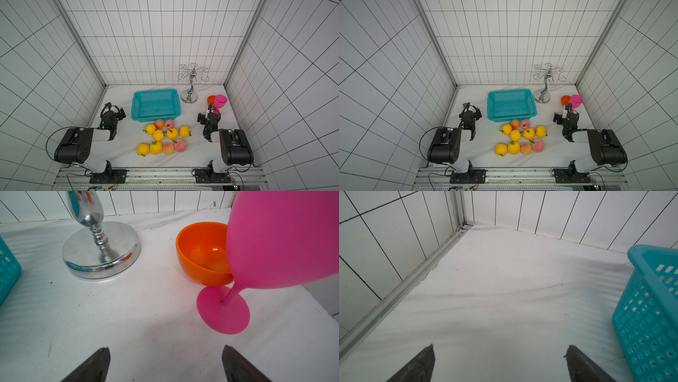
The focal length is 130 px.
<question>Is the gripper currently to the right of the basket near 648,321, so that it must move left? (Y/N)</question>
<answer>N</answer>
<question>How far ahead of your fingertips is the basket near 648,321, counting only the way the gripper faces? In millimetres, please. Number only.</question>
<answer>42</answer>
